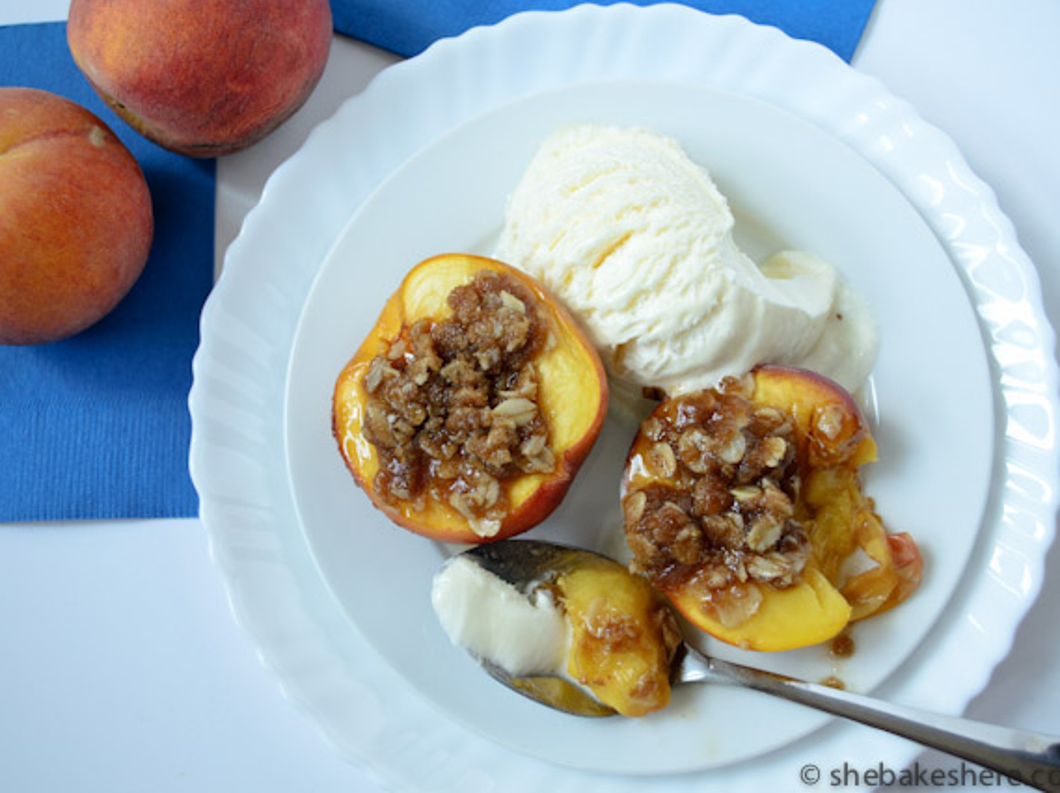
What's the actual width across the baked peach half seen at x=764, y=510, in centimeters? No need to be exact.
7
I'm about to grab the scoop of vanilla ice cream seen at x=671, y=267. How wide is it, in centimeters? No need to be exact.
5
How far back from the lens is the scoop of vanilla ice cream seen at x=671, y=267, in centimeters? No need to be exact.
32
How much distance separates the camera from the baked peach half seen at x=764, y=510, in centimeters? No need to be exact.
30
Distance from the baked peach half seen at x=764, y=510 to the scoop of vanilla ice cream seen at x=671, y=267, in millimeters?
64
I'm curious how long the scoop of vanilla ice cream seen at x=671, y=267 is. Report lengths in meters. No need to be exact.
0.10
